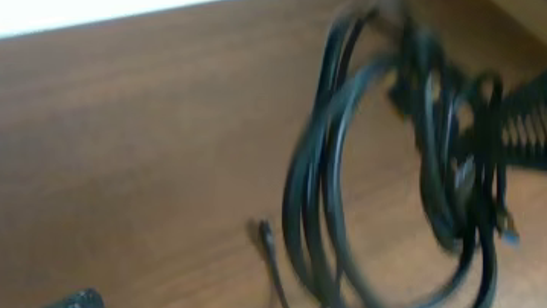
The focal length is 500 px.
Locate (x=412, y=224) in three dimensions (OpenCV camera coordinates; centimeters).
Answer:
(16.6, 8.5, 57.6)

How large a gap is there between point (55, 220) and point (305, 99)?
0.332 metres

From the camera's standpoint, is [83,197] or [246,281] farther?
[83,197]

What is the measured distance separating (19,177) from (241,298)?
25.7cm

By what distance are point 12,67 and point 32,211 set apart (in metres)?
0.210

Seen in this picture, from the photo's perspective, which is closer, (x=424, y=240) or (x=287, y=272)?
(x=287, y=272)

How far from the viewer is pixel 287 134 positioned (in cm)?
63.8

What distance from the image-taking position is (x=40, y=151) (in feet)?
1.865

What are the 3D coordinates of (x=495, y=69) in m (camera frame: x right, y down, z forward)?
(0.389, -0.149, 0.816)

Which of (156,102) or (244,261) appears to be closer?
(244,261)

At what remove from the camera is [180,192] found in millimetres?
560

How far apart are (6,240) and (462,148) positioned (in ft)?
1.396

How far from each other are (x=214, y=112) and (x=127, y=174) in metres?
0.137

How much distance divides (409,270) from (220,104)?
12.33 inches

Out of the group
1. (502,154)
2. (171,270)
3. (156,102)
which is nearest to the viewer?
(502,154)

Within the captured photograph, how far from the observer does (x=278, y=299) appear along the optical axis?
49.5cm

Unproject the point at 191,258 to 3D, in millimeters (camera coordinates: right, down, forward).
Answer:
(-79, 103, 513)

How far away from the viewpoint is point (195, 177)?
57.5 centimetres

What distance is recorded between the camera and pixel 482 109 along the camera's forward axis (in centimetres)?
26.6

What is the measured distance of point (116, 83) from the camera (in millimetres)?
650

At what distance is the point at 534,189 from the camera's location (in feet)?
2.114

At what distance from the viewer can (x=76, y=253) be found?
19.71 inches

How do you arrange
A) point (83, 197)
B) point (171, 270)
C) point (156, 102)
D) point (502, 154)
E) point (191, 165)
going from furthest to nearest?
point (156, 102)
point (191, 165)
point (83, 197)
point (171, 270)
point (502, 154)
